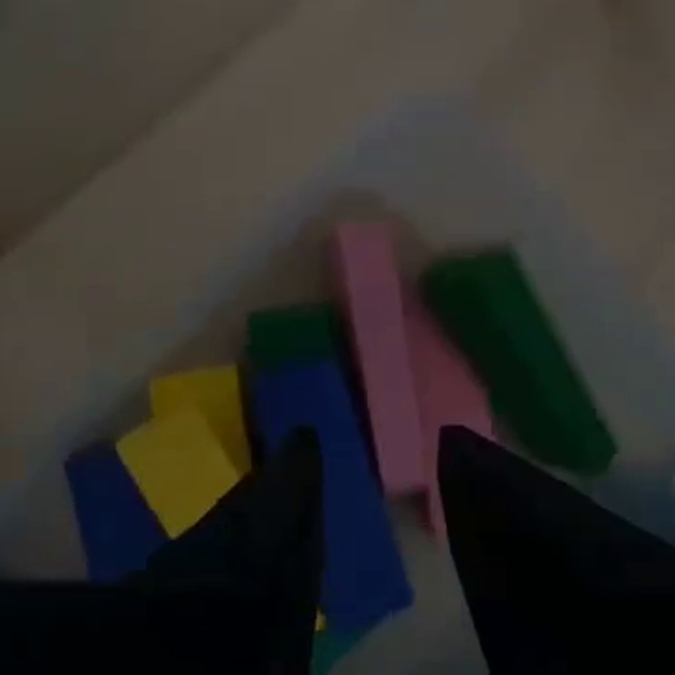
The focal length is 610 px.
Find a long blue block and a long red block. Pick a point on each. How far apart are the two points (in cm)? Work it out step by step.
Long blue block: at (299, 392), depth ≈ 15.8 cm
Long red block: at (366, 274), depth ≈ 16.5 cm
Difference in the image plane ≈ 3.6 cm
Depth difference = 16.5 - 15.8 = 0.7 cm
Distance = sqrt(difference in the image plane^2 + depth difference^2) = sqrt(3.6^2 + 0.7^2) = 3.7 cm
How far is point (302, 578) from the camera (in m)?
0.081
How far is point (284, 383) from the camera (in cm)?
15.7
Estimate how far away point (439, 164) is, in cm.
19.2
